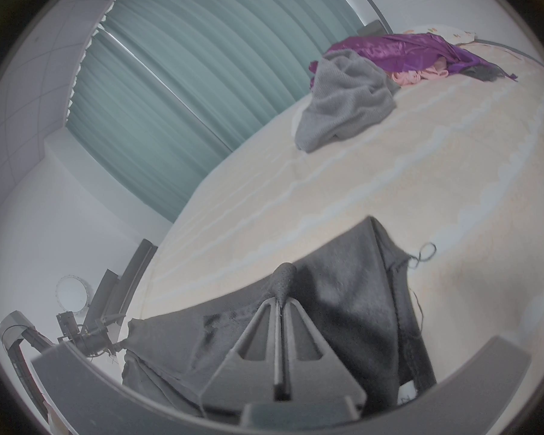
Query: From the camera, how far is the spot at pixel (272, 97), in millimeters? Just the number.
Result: 1121
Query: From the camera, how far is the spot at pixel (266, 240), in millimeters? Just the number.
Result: 184
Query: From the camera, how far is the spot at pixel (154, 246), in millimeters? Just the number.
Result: 1902
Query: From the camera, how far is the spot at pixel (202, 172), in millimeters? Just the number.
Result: 1660
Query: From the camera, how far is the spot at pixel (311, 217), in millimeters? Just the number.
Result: 158
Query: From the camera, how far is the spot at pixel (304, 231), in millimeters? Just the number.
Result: 152
